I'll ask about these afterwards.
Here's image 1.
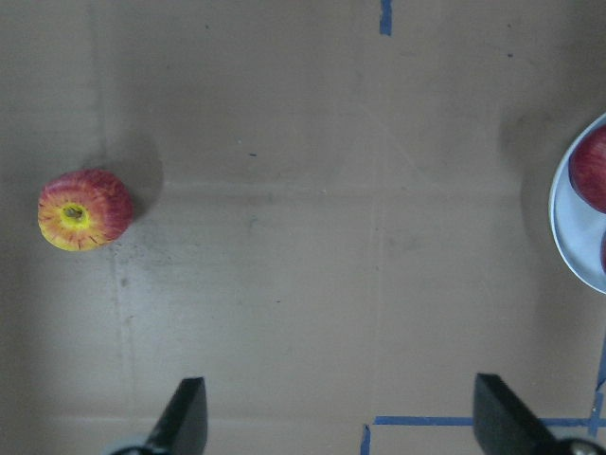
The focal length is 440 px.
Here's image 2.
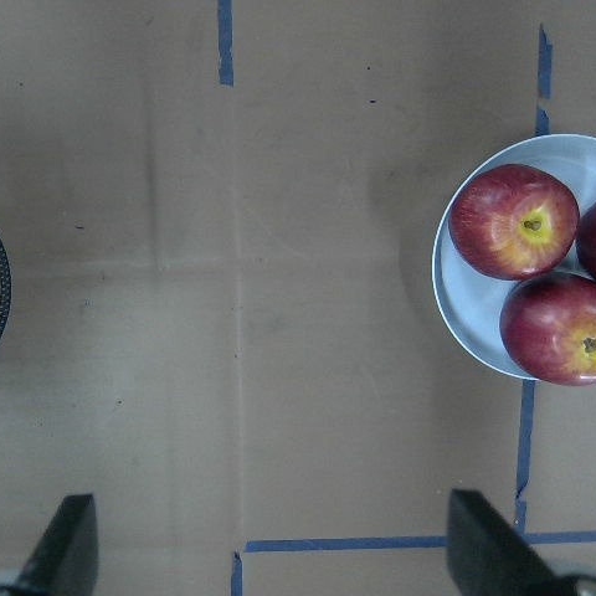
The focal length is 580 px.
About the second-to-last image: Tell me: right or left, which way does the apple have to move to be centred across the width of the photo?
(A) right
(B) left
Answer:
(A)
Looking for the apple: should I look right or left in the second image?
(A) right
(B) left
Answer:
(A)
